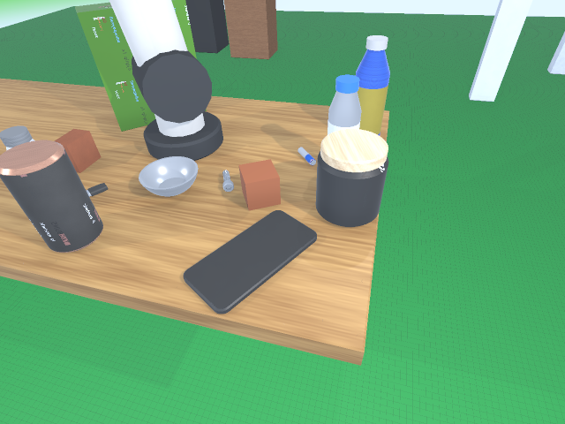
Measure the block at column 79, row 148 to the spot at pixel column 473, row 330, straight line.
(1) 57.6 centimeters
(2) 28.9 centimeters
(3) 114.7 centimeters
3
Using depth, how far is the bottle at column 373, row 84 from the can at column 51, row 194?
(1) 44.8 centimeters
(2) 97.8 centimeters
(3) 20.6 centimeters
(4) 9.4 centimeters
1
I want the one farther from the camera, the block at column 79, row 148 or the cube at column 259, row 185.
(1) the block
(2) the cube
1
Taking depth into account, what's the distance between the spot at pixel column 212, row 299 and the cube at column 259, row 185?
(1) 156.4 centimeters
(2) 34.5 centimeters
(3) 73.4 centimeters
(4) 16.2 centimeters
4
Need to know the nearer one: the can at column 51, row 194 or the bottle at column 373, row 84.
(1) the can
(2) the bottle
1
